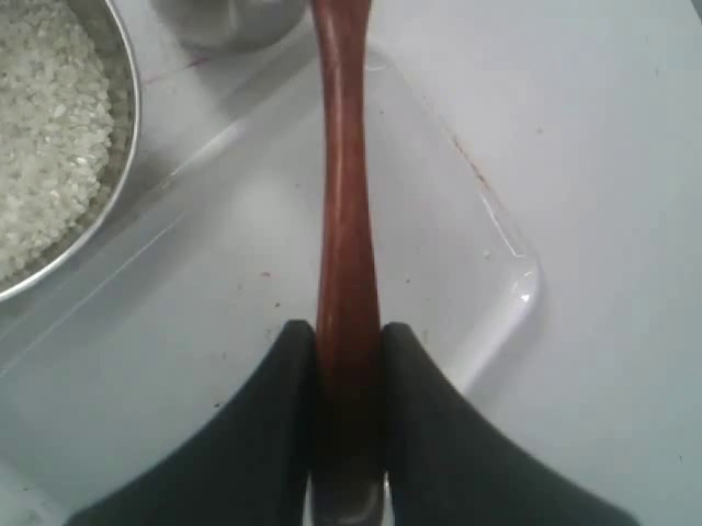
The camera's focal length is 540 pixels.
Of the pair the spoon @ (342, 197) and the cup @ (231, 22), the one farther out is the cup.
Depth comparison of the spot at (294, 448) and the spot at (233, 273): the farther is the spot at (233, 273).
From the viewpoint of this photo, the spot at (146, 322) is 24.2 centimetres away.
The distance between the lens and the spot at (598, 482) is 35.8 centimetres.
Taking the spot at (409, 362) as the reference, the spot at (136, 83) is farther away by 8.0 centimetres.
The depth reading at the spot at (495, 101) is 34.3 centimetres.
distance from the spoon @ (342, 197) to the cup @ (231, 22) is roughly 14.7 centimetres
